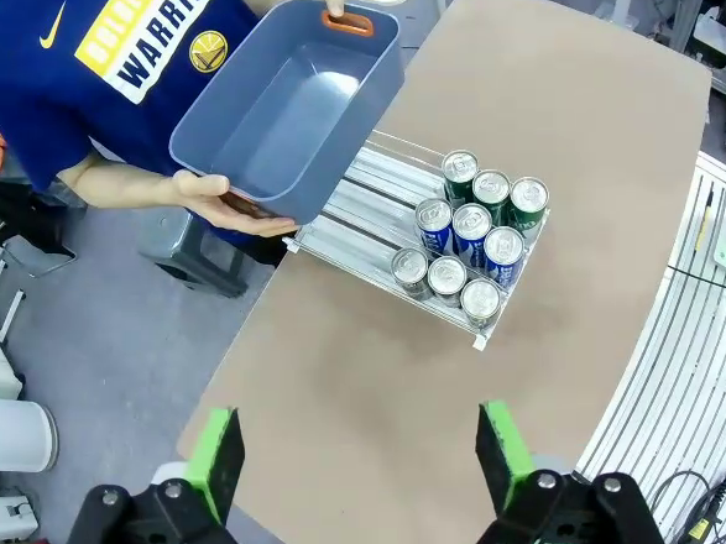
**How much distance separates the camera from the dispenser near (372, 209), in inches?**
30.1 inches

**How far apart, point to point, are the dispenser near (372, 209) and the tub near (286, 111), in inches?**
9.7 inches

**Has the tub near (286, 111) got more than 50 inches of space between it and the camera?**
nope

**distance camera the point at (30, 475)
Report lengths in inches.**
72.4 inches

**Given 15 inches, is the point at (716, 231) nearer the camera than that?**
nope

